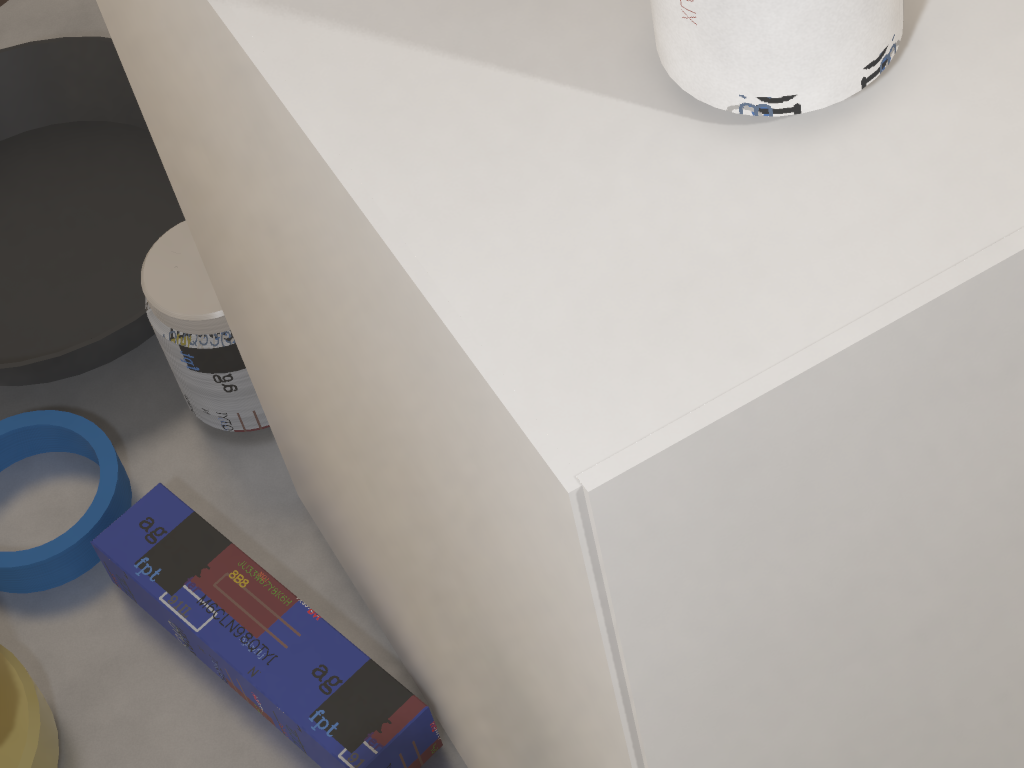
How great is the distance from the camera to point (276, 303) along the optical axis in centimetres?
76.6

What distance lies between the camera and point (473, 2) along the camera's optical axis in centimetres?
55.9

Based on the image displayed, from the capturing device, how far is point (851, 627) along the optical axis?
566mm

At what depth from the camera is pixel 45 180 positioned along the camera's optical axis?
4.030 feet

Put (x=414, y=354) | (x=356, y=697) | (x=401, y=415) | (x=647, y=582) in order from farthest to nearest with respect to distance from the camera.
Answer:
(x=356, y=697) > (x=401, y=415) > (x=414, y=354) > (x=647, y=582)

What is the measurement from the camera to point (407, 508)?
2.351 ft

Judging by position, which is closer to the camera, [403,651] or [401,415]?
[401,415]

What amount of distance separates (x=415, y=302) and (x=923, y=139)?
126 millimetres

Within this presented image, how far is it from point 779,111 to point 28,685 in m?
0.59

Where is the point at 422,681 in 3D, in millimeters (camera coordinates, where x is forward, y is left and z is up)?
(963, 40, -132)

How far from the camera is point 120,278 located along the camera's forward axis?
117.4 cm

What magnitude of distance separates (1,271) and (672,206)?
0.76 metres

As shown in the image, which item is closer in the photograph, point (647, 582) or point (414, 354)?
point (647, 582)

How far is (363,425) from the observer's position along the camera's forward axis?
714 millimetres

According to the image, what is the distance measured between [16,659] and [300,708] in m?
0.14

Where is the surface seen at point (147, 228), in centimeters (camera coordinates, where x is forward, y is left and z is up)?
(119.4, 20.1, 8.6)

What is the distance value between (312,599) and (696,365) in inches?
22.99

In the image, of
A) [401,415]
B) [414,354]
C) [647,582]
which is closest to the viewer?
[647,582]

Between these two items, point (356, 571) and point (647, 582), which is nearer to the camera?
point (647, 582)

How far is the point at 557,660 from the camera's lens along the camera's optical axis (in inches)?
23.14

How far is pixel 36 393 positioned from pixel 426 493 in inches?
20.92

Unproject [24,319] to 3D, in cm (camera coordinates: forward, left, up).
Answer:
(116.7, 26.3, 3.5)

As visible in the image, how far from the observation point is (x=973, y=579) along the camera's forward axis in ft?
1.91
